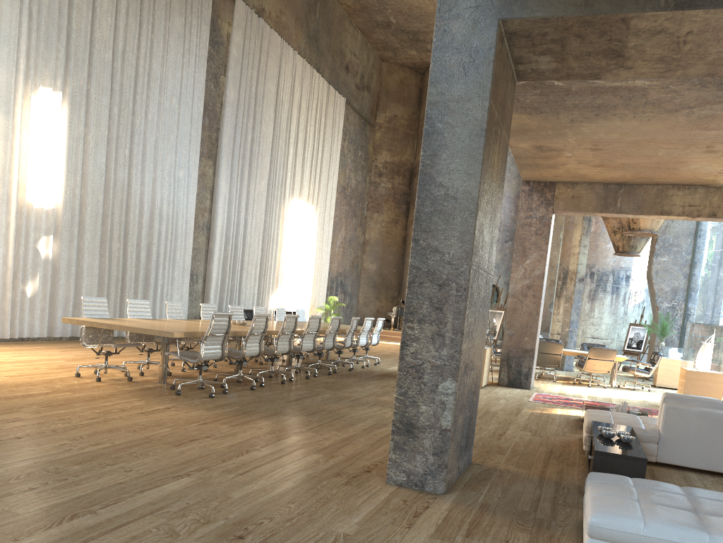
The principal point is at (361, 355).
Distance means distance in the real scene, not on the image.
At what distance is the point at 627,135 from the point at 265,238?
12.1 meters

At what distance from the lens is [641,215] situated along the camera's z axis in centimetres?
1095

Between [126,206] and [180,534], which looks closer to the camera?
[180,534]

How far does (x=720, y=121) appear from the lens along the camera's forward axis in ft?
24.1

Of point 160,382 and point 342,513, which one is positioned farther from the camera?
point 160,382

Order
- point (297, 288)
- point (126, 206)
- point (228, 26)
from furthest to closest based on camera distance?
point (297, 288) → point (228, 26) → point (126, 206)

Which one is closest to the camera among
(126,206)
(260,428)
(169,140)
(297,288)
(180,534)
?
(180,534)

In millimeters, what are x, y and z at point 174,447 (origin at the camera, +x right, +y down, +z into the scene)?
(-1499, 732, 4961)

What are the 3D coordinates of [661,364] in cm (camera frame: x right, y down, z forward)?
(722, 21, 1491)

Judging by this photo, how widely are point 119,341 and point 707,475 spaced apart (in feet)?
35.7

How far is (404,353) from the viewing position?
4.47 m

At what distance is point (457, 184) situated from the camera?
429 cm

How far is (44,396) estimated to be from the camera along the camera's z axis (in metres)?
6.46

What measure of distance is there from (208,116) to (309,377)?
887 cm

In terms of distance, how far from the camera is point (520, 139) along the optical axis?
351 inches

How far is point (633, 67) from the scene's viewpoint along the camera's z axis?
4.68 m

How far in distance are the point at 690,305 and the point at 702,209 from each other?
14210mm

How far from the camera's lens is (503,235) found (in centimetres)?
2557

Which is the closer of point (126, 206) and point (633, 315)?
point (126, 206)

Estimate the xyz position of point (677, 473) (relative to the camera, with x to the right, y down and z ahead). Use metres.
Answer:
(2.99, 1.11, 5.88)

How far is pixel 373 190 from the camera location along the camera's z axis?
88.0 ft

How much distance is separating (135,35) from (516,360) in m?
9.97

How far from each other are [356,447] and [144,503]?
2.33 m
